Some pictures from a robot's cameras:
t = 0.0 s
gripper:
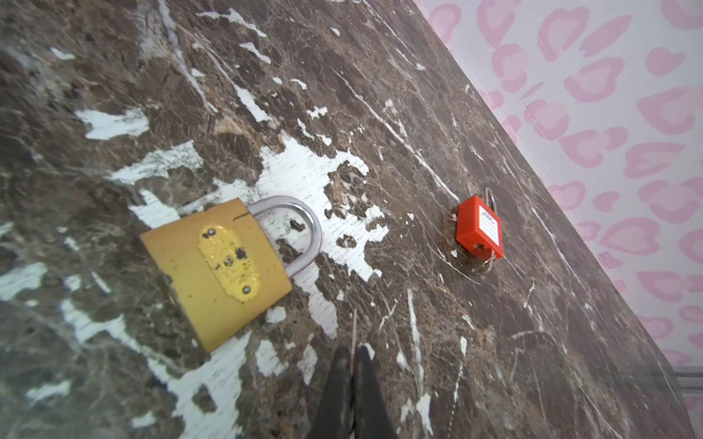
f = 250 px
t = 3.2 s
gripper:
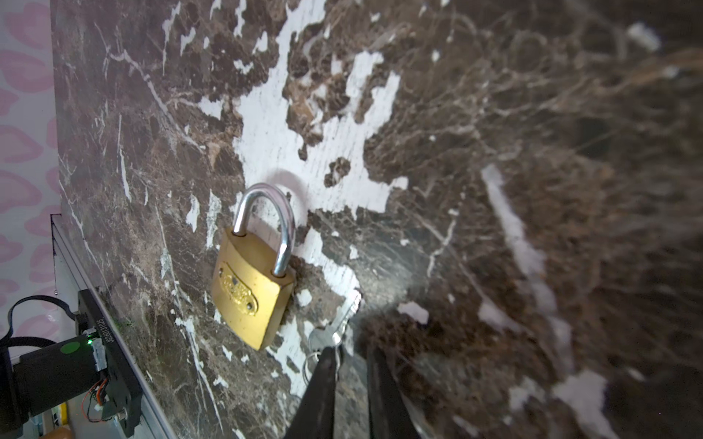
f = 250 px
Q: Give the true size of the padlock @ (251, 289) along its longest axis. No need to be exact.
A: 73 mm
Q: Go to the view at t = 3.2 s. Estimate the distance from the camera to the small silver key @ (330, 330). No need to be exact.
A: 112 mm
